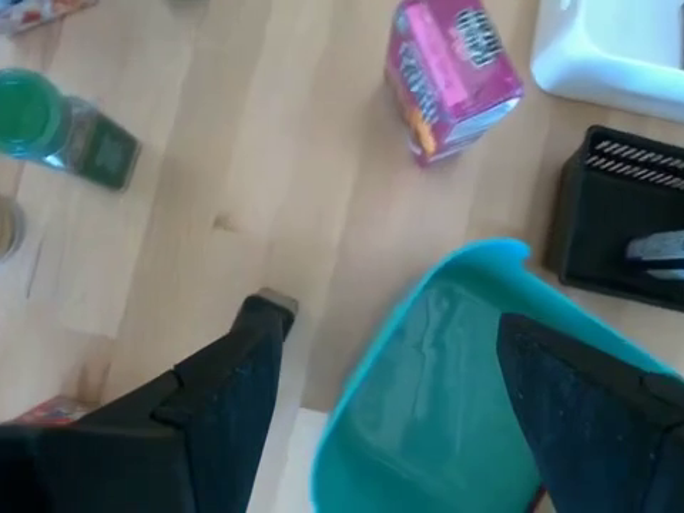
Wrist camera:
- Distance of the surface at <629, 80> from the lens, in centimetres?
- About 31.0 centimetres.
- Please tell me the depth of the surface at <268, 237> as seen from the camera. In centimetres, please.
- About 34.5 centimetres.
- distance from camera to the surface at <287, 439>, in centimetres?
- About 34.3 centimetres.
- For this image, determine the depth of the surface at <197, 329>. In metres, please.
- About 0.340 metres.
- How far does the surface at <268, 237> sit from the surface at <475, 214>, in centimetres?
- About 15.9 centimetres.
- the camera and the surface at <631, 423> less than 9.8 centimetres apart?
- Yes.
